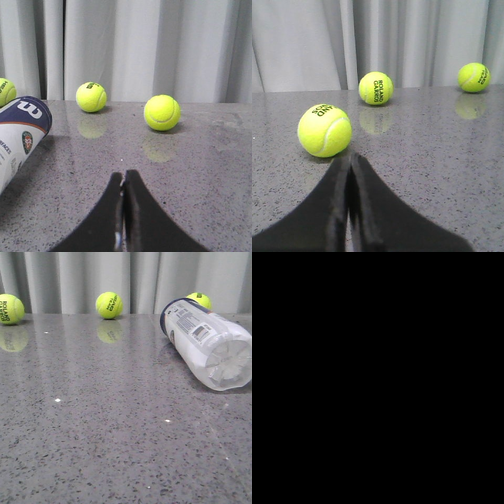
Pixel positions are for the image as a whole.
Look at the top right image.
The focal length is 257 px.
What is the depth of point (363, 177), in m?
0.10
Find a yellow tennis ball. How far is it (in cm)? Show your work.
Pixel: (324, 130)
Opposite edges: (297, 130), (351, 130)
Size in pixels = 351 − 297 = 54 px
Real size ≈ 6.8 cm
Depth = focal length × real size / size in pixels = 257 × 6.8 / 54 = 32.4 cm
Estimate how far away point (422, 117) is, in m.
0.45
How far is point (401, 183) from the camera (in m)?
0.28
